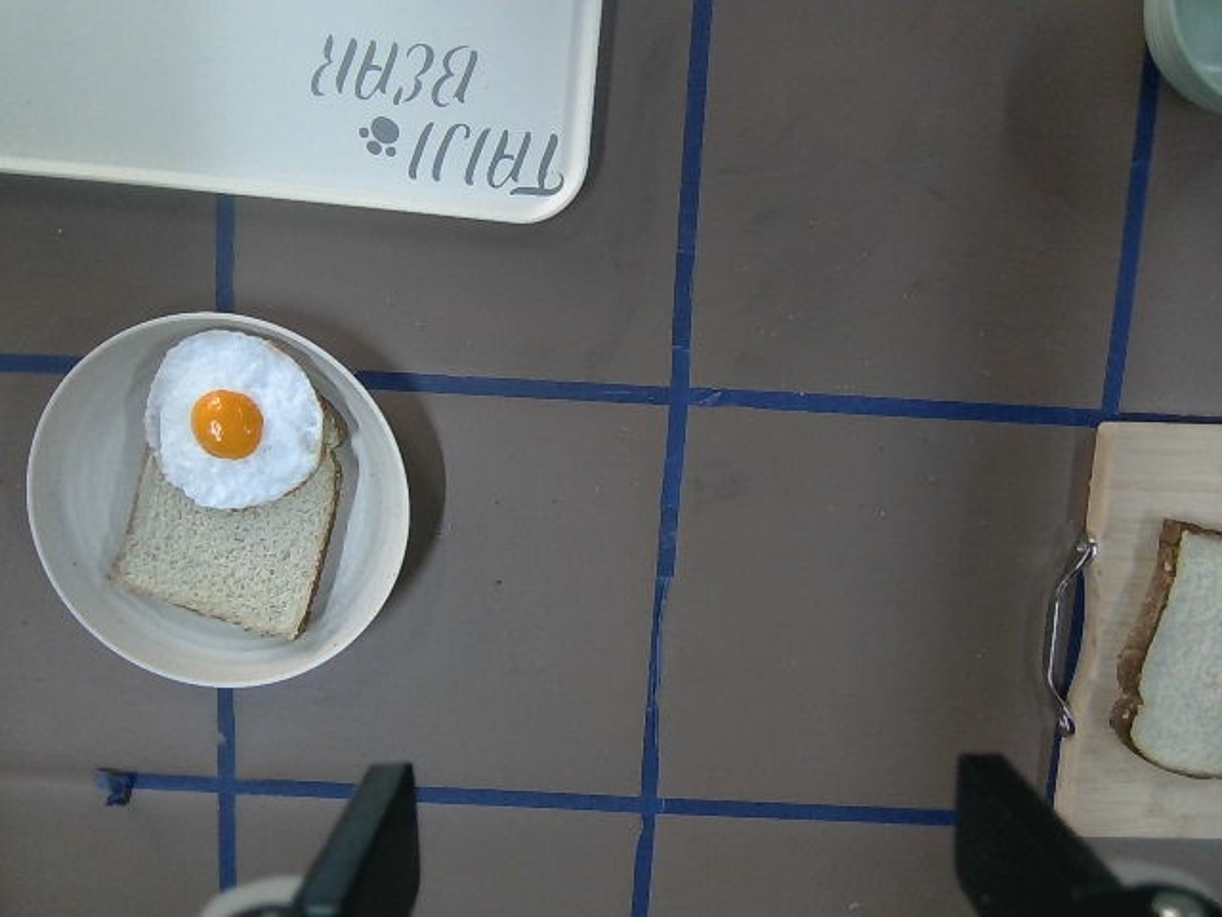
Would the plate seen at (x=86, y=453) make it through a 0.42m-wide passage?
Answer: yes
